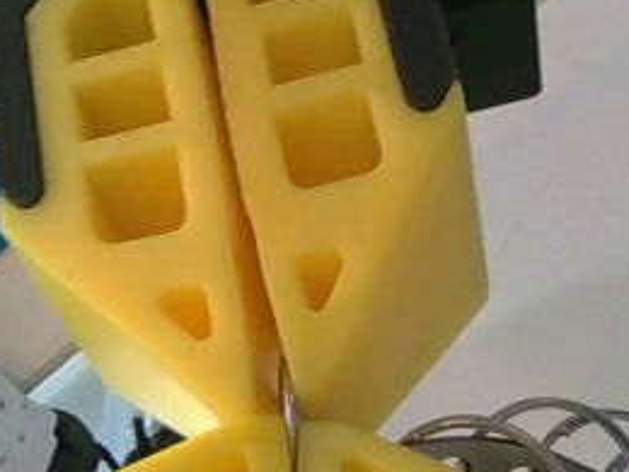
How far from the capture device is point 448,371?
571 mm

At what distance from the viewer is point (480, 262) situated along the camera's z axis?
11.5cm

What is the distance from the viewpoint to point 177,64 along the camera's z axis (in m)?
0.11

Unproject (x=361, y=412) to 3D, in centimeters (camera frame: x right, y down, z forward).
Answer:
(0.5, 1.8, 10.1)

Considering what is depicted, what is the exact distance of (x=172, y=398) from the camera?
0.10 m

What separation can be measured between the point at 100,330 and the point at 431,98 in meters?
0.04

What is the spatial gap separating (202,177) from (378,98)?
0.02 metres

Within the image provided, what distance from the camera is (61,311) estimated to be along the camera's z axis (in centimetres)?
10.8

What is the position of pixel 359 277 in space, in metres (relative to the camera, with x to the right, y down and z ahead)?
(0.004, 0.004, 0.096)

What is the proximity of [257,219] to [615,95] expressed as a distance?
1.750ft

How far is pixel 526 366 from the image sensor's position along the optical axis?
0.53 meters

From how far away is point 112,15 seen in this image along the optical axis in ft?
0.37

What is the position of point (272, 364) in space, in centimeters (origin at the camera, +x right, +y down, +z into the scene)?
(-0.4, 1.3, 9.7)

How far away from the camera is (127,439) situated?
805mm

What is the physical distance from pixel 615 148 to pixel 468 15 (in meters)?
0.44

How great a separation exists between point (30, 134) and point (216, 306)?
3.0 cm

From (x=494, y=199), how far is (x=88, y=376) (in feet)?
1.57

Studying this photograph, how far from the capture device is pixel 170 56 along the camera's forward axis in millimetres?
106
